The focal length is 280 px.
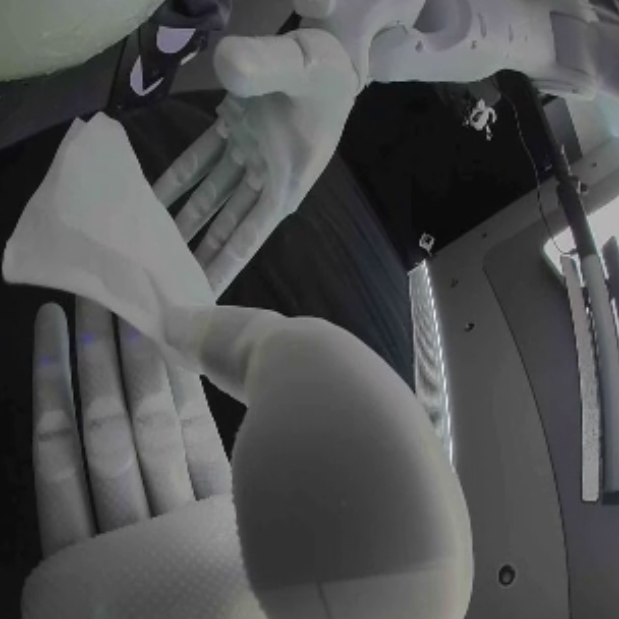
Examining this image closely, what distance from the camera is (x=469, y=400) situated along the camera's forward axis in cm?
148.4

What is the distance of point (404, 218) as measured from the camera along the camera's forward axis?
2660mm

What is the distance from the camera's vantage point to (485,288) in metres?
1.932

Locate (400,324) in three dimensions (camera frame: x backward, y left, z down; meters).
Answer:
(-1.903, -0.635, 0.072)

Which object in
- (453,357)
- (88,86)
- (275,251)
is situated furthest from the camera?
(453,357)

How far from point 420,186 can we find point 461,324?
1.159 m

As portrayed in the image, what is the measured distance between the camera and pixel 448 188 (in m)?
2.419

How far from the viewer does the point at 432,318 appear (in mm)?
2091

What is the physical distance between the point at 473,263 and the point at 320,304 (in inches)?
68.49

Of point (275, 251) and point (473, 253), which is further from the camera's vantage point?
point (473, 253)

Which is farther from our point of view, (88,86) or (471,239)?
(471,239)

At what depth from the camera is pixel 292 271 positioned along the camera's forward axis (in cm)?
106.3

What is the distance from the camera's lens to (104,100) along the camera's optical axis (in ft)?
0.889

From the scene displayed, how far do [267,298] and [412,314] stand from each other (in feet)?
5.552

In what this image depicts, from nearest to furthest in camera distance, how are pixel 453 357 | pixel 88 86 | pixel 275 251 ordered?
pixel 88 86 < pixel 275 251 < pixel 453 357

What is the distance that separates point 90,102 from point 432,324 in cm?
218.5

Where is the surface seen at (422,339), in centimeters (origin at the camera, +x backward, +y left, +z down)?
(-200.2, -84.9, 15.3)

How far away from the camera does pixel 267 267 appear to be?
95.0cm

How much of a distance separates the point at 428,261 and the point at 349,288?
1.616 m

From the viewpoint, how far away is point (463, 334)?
1.825 metres

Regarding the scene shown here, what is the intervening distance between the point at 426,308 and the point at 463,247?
0.696 m

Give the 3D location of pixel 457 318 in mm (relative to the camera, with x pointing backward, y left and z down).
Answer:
(-1957, -1110, 22)
